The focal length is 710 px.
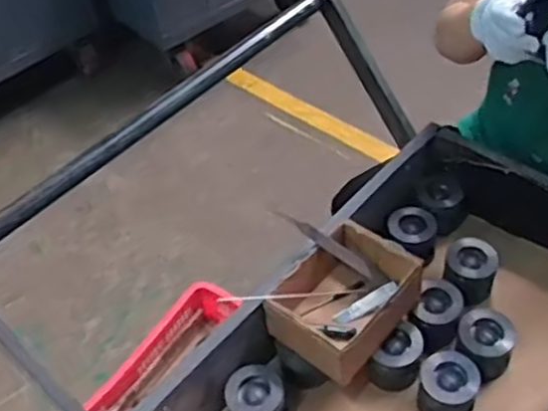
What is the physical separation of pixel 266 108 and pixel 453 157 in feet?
3.534

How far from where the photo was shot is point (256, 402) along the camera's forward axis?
1018 mm

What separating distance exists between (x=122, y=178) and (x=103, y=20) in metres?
0.589

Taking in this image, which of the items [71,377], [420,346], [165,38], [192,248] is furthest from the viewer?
[165,38]

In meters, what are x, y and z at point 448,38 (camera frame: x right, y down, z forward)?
(0.278, -0.267, 1.121)

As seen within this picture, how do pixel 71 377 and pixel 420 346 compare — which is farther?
pixel 71 377

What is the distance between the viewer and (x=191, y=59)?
2304mm

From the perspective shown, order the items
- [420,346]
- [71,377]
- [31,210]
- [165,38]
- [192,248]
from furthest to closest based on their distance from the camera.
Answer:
[165,38] > [192,248] > [71,377] > [420,346] > [31,210]

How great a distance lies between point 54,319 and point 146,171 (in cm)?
48.7

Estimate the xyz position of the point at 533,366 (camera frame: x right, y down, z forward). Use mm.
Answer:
(400, 249, 1075)

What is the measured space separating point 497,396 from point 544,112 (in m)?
0.418

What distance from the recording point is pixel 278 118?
222.7 cm

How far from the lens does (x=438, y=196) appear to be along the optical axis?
1.218m

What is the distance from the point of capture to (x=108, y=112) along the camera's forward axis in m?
2.481

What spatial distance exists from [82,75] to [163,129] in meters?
0.474

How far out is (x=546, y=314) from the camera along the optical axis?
3.647 feet

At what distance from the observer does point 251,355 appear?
1.048m

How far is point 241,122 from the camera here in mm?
2129

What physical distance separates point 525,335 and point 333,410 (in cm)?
33.3

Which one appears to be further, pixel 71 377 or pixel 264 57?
pixel 264 57

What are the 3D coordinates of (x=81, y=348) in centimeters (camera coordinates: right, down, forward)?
(-47.2, 35.1, 177.1)

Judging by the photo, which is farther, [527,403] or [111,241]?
[111,241]

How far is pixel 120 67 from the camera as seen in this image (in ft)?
7.947
